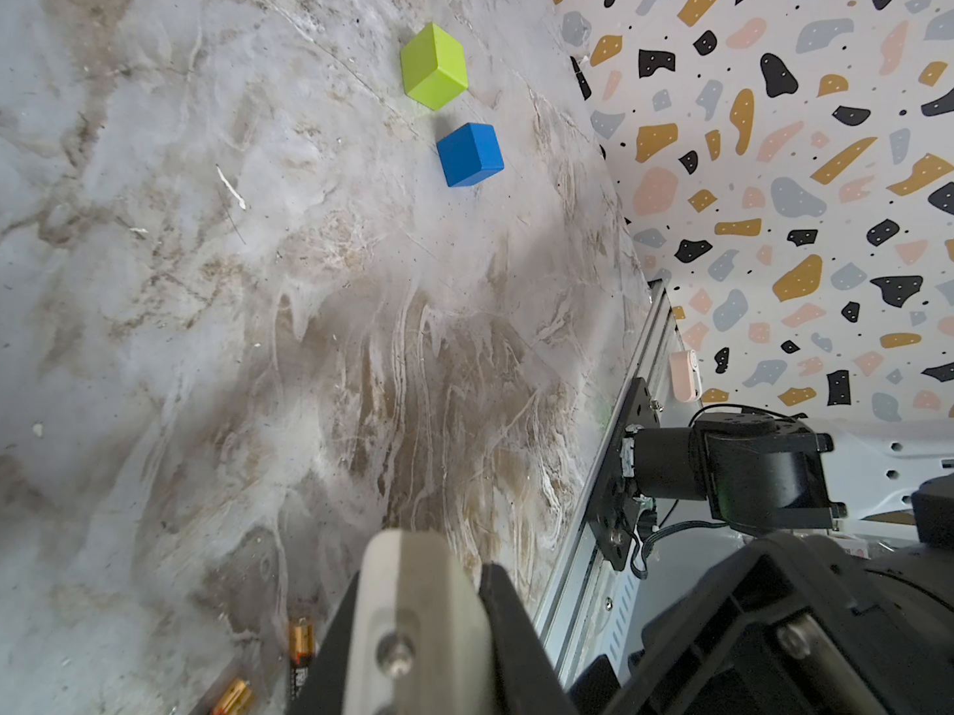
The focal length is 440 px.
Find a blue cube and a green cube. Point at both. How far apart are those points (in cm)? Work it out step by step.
Blue cube: pixel (468, 151), depth ≈ 28.9 cm
Green cube: pixel (434, 61), depth ≈ 27.0 cm
Offset in the image plane ≈ 5.0 cm
Depth offset = 28.9 - 27.0 = 1.9 cm
Total distance = sqrt(offset in the image plane^2 + depth offset^2) = sqrt(5.0^2 + 1.9^2) = 5.3 cm
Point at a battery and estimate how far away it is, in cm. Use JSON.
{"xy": [298, 627], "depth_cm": 18.1}
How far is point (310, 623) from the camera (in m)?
0.19
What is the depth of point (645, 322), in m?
0.56
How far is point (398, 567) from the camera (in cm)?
7.1
